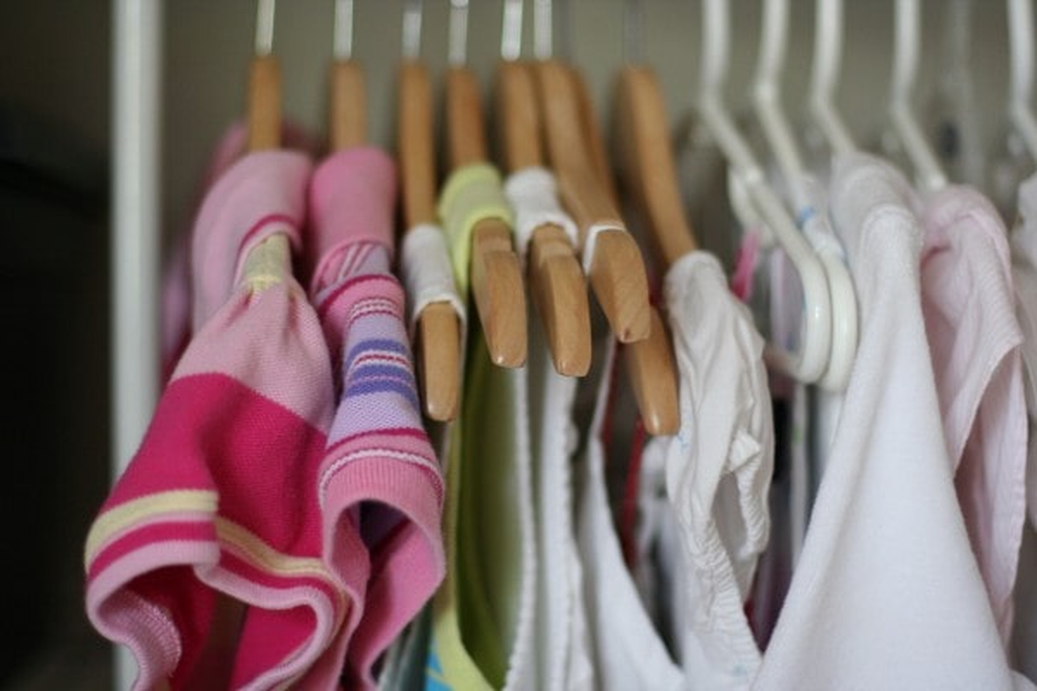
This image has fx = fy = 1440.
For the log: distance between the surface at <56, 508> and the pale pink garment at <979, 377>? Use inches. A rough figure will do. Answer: 18
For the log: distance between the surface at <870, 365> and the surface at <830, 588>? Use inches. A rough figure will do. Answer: 3
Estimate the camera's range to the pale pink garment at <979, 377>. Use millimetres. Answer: 543
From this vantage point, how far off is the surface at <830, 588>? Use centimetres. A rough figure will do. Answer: 54
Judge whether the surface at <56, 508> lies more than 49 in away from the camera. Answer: no
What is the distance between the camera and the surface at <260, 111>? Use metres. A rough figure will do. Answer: 0.65
